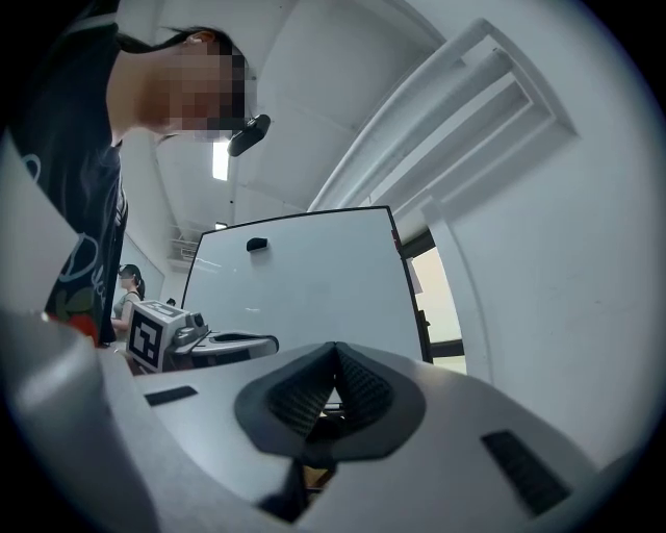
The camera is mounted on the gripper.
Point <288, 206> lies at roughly 276.9 centimeters from the camera.
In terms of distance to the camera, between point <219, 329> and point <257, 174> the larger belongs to point <257, 174>.
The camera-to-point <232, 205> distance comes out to 266.9 centimeters.
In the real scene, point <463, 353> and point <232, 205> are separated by 385.3 centimeters, point to point.
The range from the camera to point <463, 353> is 74.2 centimeters.
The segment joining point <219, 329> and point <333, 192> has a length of 109.2 centimeters.
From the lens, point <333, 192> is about 106.6 centimeters away.
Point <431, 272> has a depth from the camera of 115.1 centimeters.
